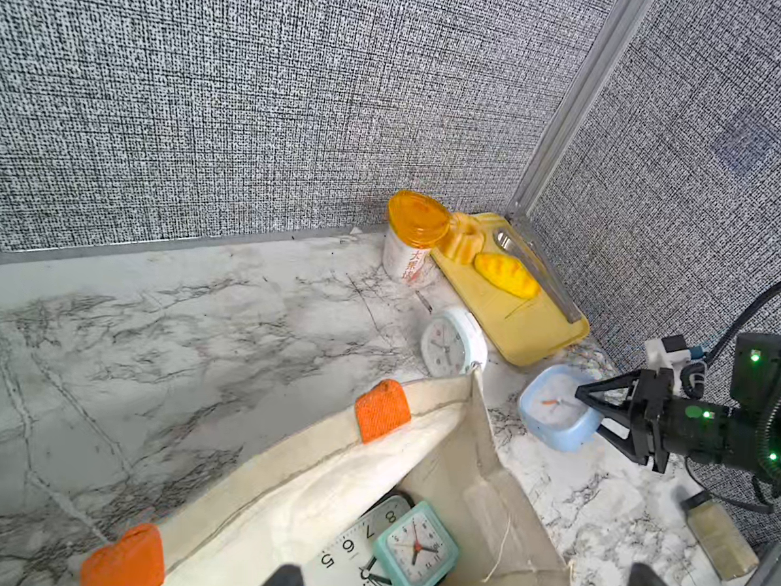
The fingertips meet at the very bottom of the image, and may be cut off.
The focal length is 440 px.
If the gripper moves 900 mm in the direction it points, is it still short of the pale-blue alarm clock, or not?
(1) No
(2) Yes
Answer: 1
For the pale-blue alarm clock, what's the left/right correction for the gripper?
(1) left by 117 mm
(2) right by 117 mm
Answer: 2
